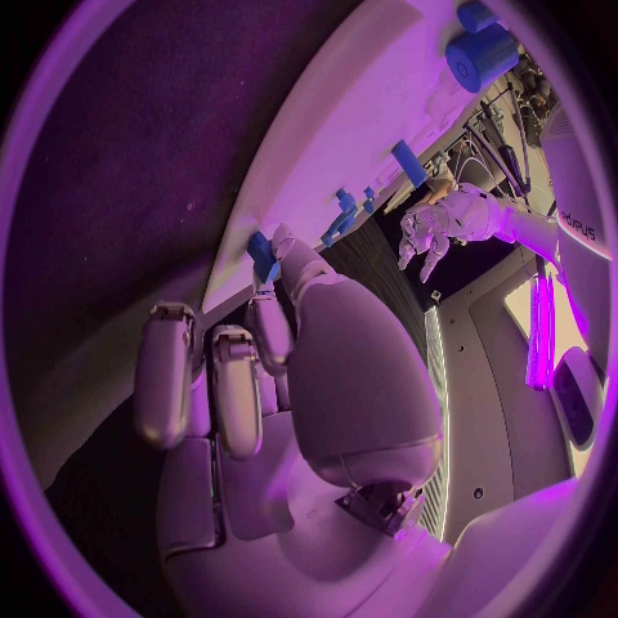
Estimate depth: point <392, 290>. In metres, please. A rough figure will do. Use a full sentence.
The camera sees point <392, 290> at a depth of 1.9m.

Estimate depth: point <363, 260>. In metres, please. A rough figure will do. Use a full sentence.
The camera sees point <363, 260> at a depth of 1.6m.

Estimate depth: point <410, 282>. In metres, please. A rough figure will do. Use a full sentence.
The camera sees point <410, 282> at a depth of 2.7m.

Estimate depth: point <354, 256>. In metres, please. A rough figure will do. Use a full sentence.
The camera sees point <354, 256> at a depth of 1.5m.

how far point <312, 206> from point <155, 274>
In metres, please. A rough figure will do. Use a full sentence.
Point <312, 206> and point <155, 274> are 0.1m apart.

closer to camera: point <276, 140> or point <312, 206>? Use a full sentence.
The nearer to the camera, of point <276, 140> and point <312, 206>, is point <276, 140>.

